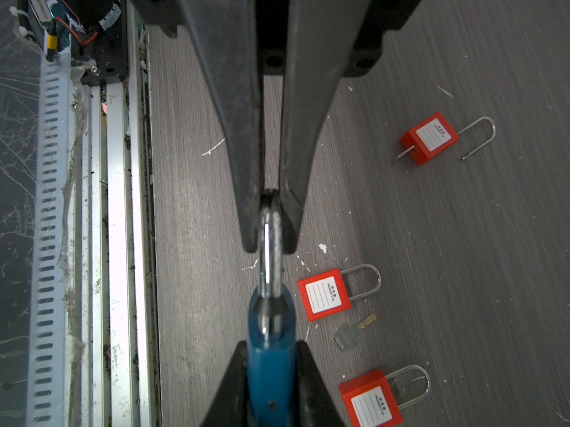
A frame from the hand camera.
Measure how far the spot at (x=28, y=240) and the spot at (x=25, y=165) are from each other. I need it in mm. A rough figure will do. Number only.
89
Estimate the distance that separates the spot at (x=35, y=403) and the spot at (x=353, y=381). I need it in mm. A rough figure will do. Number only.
328
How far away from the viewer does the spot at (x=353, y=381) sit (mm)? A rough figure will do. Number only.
245
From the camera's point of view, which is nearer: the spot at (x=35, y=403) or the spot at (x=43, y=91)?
spot at (x=35, y=403)
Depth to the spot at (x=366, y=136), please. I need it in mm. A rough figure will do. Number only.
300
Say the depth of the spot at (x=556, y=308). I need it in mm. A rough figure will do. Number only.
269
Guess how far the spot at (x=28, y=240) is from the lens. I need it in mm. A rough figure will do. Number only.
262
